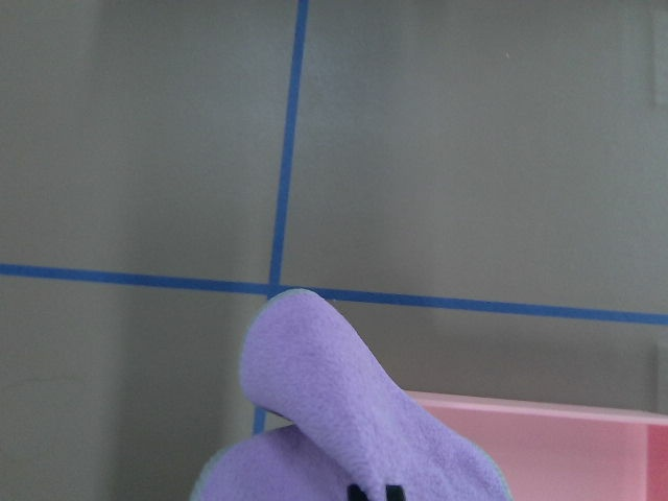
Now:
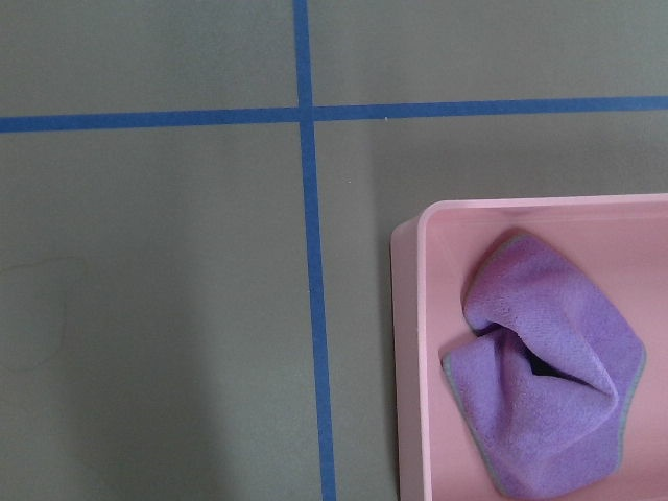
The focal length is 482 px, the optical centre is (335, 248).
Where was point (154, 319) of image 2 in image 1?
[128, 438]
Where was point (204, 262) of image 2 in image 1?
[175, 396]
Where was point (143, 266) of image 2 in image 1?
[128, 393]
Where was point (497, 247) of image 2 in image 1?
hidden
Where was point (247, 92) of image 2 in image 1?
[231, 269]
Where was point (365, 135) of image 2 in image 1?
hidden
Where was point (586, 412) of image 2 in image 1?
out of view
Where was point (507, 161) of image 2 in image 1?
[428, 345]
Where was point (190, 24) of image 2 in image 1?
[198, 215]
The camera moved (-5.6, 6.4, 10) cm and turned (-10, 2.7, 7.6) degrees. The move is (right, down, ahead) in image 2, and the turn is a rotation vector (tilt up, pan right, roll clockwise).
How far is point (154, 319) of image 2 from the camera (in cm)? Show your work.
Same point in image 1: (128, 438)
Lens distortion: small
With the camera's turn undone = (128, 438) rotated by (10, -2.7, -7.6) degrees = (134, 375)
Shift in y = 375 - 319 = 56 px
Pixels from centre = 375 - 248 = 127 px
Depth = (focal length * move down - pixels from centre * move ahead) / shift = (482 * 6.4 - 127 * 10) / 56 = (3084.8 - 1270) / 56 = 1814.8 / 56 = 32.4 cm
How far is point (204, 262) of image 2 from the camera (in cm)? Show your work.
Same point in image 1: (175, 396)
Lens distortion: small
With the camera's turn undone = (175, 396) rotated by (10, -2.7, -7.6) degrees = (172, 330)
Shift in y = 330 - 262 = 68 px
Pixels from centre = 330 - 248 = 82 px
Depth = (focal length * move down - pixels from centre * move ahead) / shift = (482 * 6.4 - 82 * 10) / 68 = (3084.8 - 820) / 68 = 2264.8 / 68 = 33.3 cm
